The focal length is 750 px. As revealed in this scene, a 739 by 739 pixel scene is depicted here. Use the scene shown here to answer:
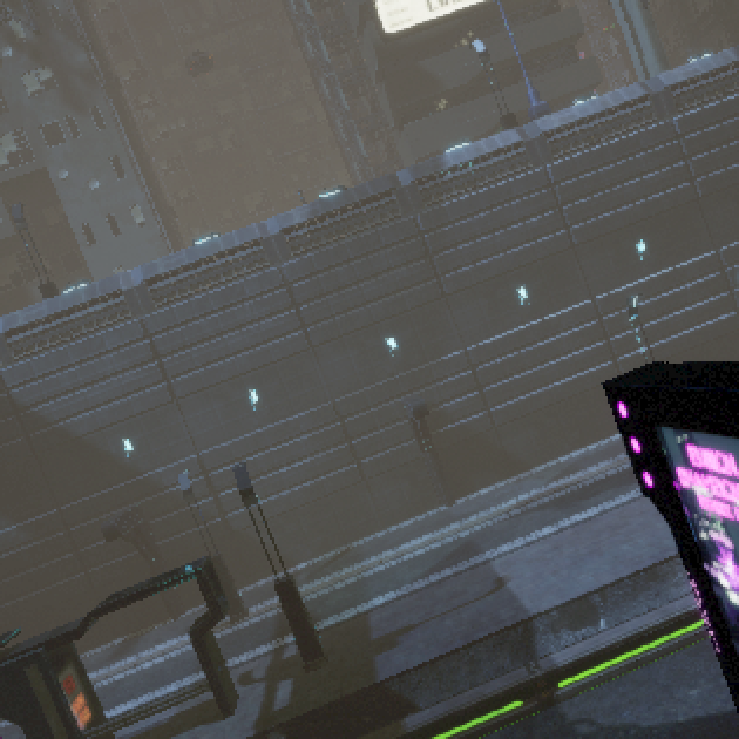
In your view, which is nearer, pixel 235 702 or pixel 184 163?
pixel 235 702

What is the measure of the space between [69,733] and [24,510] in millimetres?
15141

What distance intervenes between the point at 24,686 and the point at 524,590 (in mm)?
12316

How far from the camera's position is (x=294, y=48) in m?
69.4

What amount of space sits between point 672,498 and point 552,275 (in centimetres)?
2740

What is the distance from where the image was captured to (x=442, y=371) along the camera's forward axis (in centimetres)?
3179

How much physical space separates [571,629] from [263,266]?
2039 centimetres

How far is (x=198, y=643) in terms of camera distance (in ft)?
60.5

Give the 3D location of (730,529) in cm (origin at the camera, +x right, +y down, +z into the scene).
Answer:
(258, 114, 514)

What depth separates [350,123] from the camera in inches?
1868

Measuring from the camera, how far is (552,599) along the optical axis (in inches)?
694

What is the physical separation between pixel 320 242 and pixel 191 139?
137 feet

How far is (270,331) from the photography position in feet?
103

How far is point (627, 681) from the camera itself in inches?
584

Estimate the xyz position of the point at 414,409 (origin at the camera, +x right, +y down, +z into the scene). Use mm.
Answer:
(1766, 1564, 28058)

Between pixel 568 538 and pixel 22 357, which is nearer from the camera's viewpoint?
pixel 568 538

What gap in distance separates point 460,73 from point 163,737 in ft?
123

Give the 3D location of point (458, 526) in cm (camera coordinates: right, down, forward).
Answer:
(342, 594, 2764)

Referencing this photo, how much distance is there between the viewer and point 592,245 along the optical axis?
32338 millimetres

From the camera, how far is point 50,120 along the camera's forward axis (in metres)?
45.2

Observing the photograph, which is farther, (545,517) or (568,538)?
(545,517)

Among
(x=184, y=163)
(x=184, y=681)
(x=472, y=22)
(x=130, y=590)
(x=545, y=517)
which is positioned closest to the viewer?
(x=130, y=590)

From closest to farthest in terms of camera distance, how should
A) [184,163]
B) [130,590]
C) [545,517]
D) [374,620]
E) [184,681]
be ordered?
[130,590], [374,620], [184,681], [545,517], [184,163]
